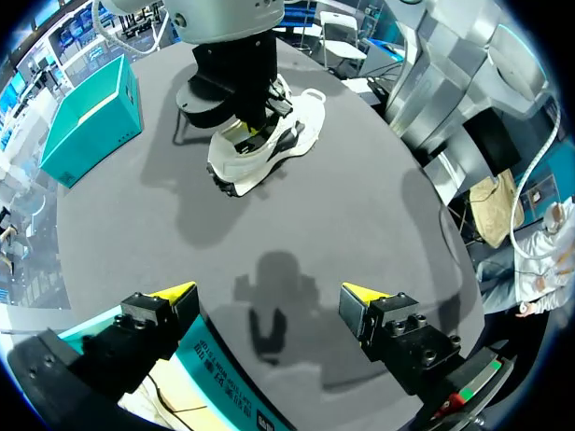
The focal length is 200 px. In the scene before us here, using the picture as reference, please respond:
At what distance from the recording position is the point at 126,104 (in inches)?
11.26

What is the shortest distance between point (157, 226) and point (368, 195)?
1.381ft

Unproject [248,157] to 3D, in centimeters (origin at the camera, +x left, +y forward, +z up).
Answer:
(5.9, 28.9, 8.9)

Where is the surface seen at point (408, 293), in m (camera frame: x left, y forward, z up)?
(-0.251, 0.329, -0.159)

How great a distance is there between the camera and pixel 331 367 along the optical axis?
0.890ft

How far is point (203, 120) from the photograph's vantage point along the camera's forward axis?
0.164 metres

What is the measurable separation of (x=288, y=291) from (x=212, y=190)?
0.226 meters

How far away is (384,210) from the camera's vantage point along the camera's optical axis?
0.379 m

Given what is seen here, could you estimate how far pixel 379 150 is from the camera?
16.96 inches

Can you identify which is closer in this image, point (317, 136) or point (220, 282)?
point (220, 282)

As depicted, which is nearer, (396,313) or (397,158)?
(396,313)

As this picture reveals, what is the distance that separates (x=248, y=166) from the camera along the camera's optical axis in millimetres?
302

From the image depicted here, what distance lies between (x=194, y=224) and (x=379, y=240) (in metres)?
0.349

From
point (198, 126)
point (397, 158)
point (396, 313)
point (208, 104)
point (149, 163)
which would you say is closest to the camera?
point (396, 313)

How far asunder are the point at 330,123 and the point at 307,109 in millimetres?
103

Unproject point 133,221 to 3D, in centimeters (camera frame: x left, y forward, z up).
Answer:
(30.6, 30.5, -1.2)

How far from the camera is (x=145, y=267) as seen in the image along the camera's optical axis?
0.932 feet

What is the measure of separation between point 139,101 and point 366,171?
68.2 cm

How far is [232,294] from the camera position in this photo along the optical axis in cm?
29.6

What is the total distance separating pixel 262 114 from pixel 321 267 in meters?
0.259

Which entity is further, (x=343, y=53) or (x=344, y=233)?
(x=343, y=53)

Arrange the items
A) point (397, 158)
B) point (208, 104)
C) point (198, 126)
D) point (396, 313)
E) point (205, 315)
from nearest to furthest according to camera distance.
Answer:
point (396, 313) < point (208, 104) < point (198, 126) < point (205, 315) < point (397, 158)

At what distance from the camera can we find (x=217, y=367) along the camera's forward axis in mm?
199
